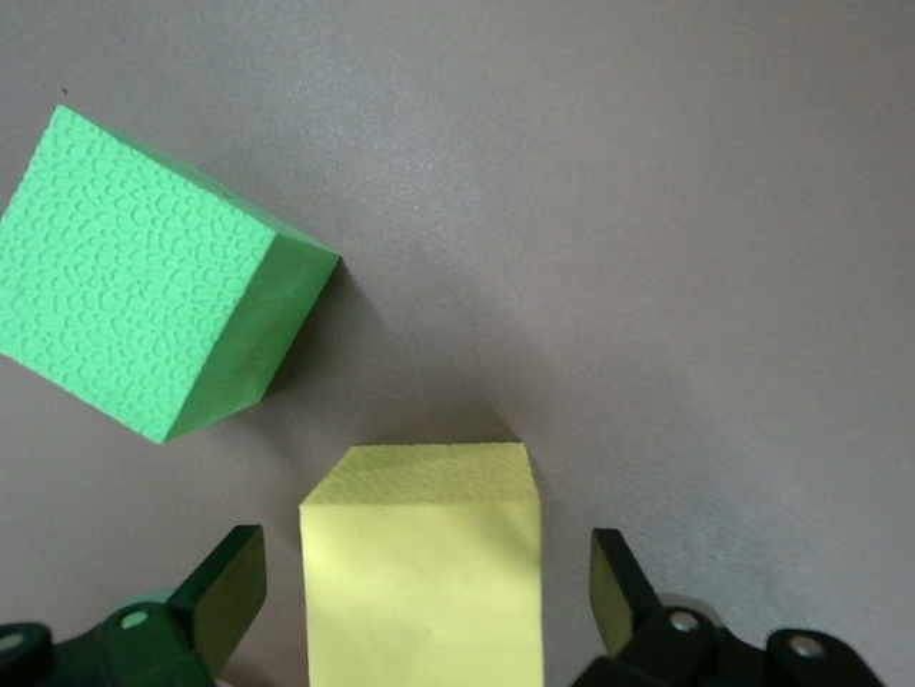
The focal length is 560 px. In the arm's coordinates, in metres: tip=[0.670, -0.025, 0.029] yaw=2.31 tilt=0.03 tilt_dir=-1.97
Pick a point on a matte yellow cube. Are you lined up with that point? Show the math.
Matte yellow cube: at (425, 566)
Going straight down, the gripper lands at: (427, 559)
Offset right in the image ≈ 0.001 m
Offset up in the image ≈ 0.010 m
Image right, in the arm's axes = (cos(yaw), sin(yaw)) = (cos(2.31), sin(2.31)) = (-0.674, 0.739)
Image up, in the arm's axes = (-sin(yaw), cos(yaw)) = (-0.739, -0.674)
Move = offset right · image right + offset up · image up = 0.001 · (-0.674, 0.739) + 0.010 · (-0.739, -0.674) = (-0.008, -0.006) m
Target = tip + move = (0.670, -0.025) + (-0.008, -0.006) = (0.662, -0.031) m
Length of the move = √((-0.008)² + (-0.006)²) = 0.010 m
Lined up (within 0.02 m)? 0.010 < 0.02, so yes
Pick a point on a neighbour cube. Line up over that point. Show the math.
Neighbour cube: at (145, 286)
Going straight down, the gripper lands at: (427, 559)
Offset right in the image ≈ -0.064 m
Offset up in the image ≈ 0.080 m
Image right, in the arm's axes = (cos(yaw), sin(yaw)) = (cos(2.31), sin(2.31)) = (-0.674, 0.739)
Image up, in the arm's axes = (-sin(yaw), cos(yaw)) = (-0.739, -0.674)
Move = offset right · image right + offset up · image up = -0.064 · (-0.674, 0.739) + 0.080 · (-0.739, -0.674) = (-0.016, -0.101) m
Target = tip + move = (0.670, -0.025) + (-0.016, -0.101) = (0.654, -0.126) m
Length of the move = √((-0.016)² + (-0.101)²) = 0.102 m
Already lined up (within 0.02 m)? 0.102 ≥ 0.02, so no
